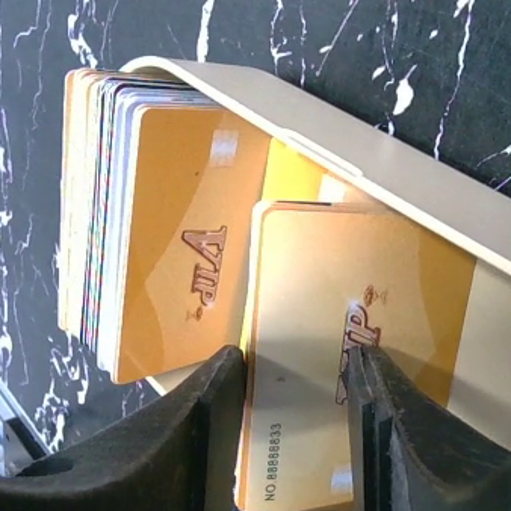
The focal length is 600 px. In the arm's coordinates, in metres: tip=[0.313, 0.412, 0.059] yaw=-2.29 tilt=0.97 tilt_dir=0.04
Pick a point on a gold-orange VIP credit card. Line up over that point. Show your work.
Gold-orange VIP credit card: pixel (346, 275)
Going straight down, the gripper lands at: (296, 355)
Gap right in the picture ~ 0.014 m
Gap up in the picture ~ 0.023 m
Picture right, in the arm's axes = (cos(yaw), sin(yaw)) = (cos(-2.29), sin(-2.29)) = (-0.659, -0.752)
Picture up, in the arm's axes = (-sin(yaw), cos(yaw)) = (0.752, -0.659)
Move = gap right * picture right + gap up * picture up = 0.014 * (-0.659, -0.752) + 0.023 * (0.752, -0.659) = (0.008, -0.026) m
New position = tip + move = (0.313, 0.412) + (0.008, -0.026) = (0.321, 0.386) m
Distance to move = sqrt(0.008**2 + (-0.026)**2) = 0.027 m
Lined up to begin with (within 0.02 m)? 0.027 >= 0.02, so no
